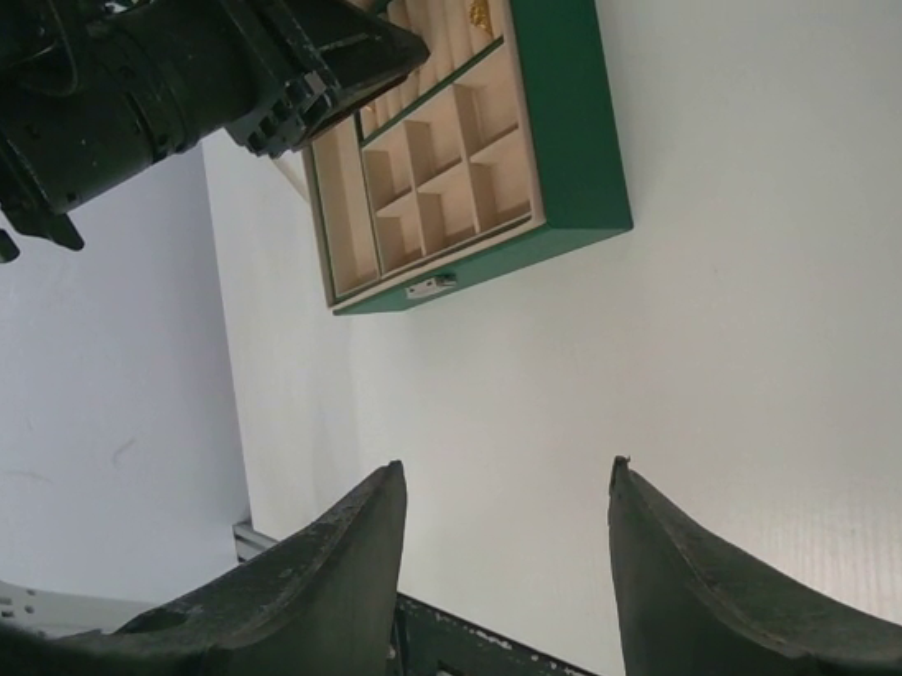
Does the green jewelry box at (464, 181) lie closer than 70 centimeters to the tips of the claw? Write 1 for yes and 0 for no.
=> 1
